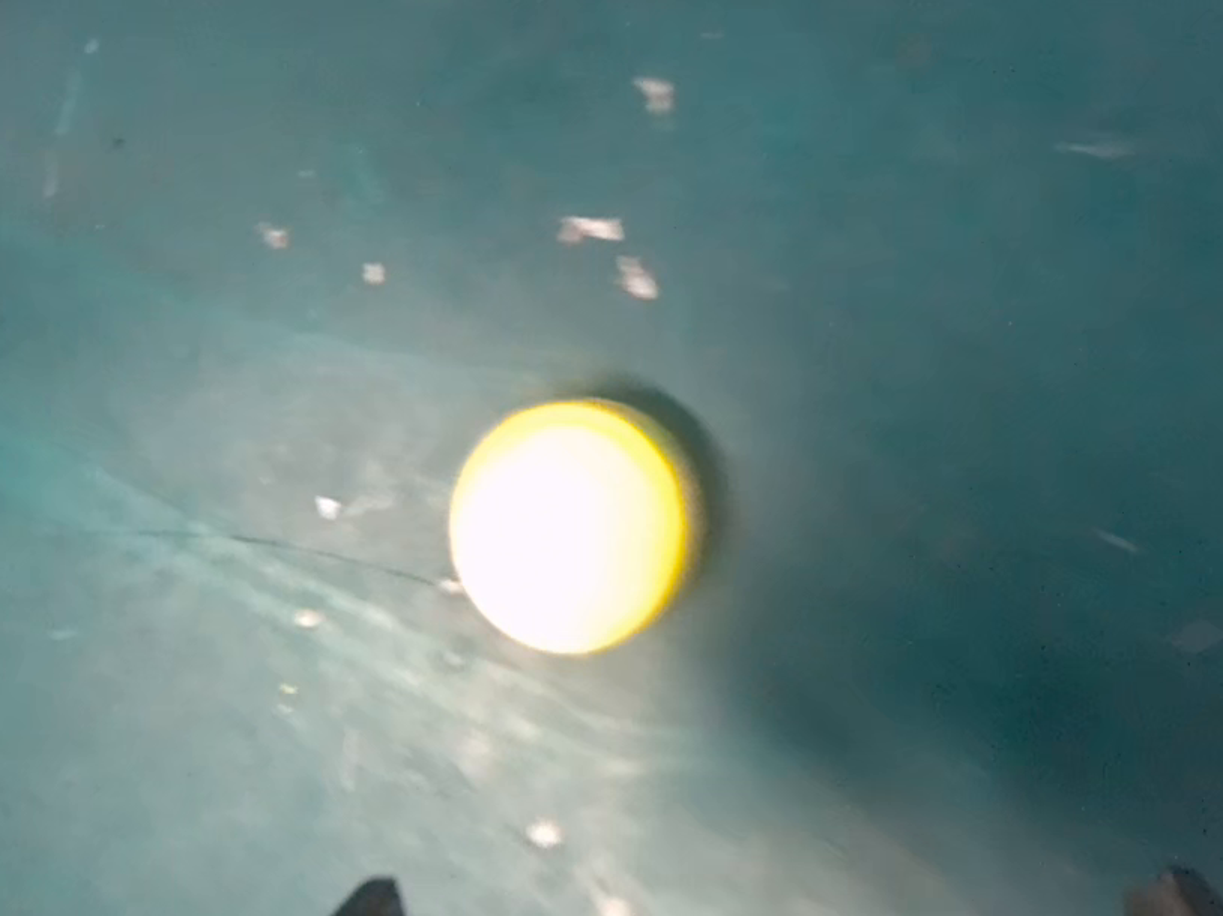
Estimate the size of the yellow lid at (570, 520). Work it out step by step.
Physical size ≈ 3.4 cm
Edges: (507, 415), (638, 633)
Size in pixels = √((638 - 507)² + (633 - 415)²) = 254 px
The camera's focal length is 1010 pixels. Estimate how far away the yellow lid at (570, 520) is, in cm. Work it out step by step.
Depth = focal length · physical size / size in pixels = 1010 · 3.4 / 254 = 13.5 cm
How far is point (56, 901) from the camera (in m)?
0.159
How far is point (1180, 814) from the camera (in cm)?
14.1
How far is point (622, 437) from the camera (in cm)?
14.2
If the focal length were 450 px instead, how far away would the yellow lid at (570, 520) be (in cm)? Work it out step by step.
Depth = focal length · physical size / size in pixels = 450 · 3.4 / 254 = 6.0 cm
